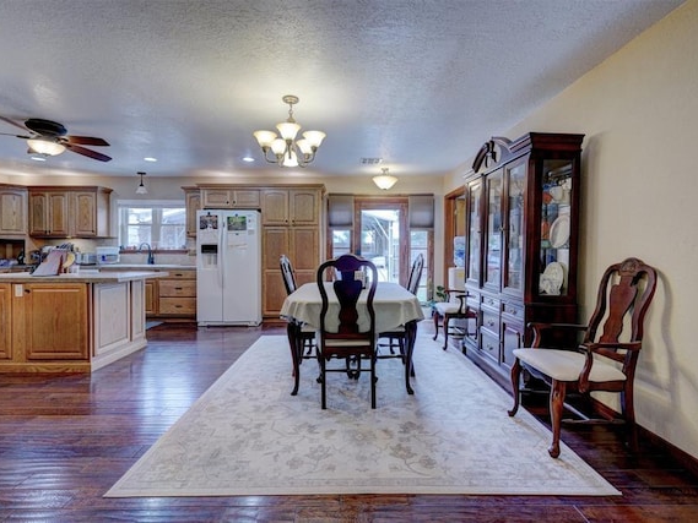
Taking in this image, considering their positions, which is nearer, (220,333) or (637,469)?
(637,469)

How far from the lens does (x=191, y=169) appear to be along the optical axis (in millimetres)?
6069

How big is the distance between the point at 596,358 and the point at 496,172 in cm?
177

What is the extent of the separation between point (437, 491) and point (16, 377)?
12.6 feet

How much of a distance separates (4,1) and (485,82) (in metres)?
3.01

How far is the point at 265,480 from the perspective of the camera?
6.14 feet

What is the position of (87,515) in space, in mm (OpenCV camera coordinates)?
(-1136, 1104, 1638)

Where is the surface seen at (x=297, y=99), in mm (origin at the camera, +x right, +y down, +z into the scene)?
(-435, -1365, 3185)

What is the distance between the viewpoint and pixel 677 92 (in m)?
2.08

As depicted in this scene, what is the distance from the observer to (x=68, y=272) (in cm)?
397

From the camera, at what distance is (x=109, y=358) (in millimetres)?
3888

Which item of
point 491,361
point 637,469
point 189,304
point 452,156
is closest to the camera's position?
point 637,469

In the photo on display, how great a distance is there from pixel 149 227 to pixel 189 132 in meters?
3.35

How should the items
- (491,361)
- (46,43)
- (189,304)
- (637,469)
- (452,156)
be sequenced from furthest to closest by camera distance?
(189,304), (452,156), (491,361), (46,43), (637,469)

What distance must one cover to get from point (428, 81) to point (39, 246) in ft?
23.0

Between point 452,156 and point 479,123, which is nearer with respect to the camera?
point 479,123

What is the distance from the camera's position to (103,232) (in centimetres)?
652

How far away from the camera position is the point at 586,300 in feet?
9.26

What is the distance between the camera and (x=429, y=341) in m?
4.77

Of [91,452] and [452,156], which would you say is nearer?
[91,452]

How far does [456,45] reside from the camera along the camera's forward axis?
239 centimetres

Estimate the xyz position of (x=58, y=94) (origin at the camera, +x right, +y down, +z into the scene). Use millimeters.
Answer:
(-2430, -1394, 3148)

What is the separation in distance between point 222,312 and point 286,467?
13.9 feet
